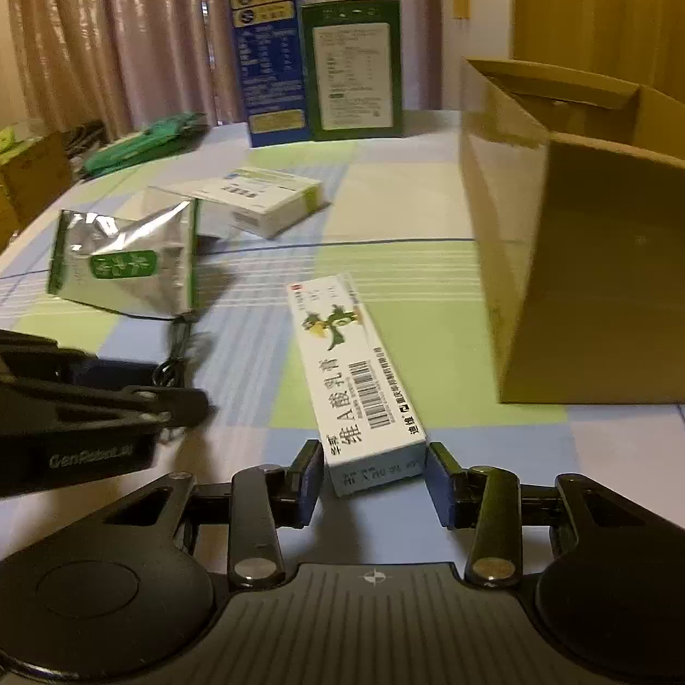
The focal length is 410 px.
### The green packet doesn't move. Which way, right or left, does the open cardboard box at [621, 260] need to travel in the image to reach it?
left

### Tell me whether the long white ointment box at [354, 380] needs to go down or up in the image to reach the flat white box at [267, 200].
up

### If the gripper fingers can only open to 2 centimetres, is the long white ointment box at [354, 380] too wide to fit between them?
yes

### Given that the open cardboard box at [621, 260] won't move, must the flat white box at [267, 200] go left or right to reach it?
right

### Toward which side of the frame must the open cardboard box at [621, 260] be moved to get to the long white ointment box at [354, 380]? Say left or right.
left

